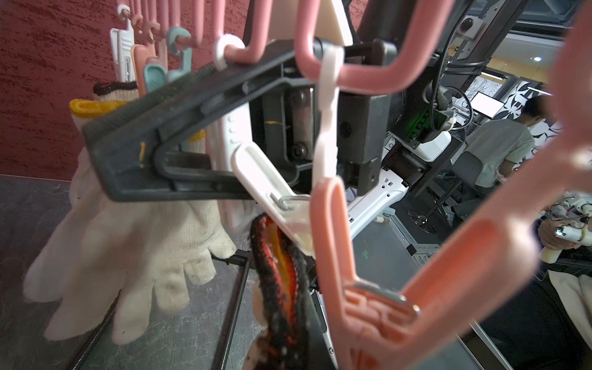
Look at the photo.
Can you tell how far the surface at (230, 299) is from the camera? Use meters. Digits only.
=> 0.412
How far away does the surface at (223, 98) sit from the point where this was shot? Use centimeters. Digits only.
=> 6.8
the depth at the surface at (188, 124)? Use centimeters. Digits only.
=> 6.3
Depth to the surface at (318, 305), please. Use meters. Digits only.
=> 0.401
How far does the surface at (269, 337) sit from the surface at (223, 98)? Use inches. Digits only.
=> 2.9
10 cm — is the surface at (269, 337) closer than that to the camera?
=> yes
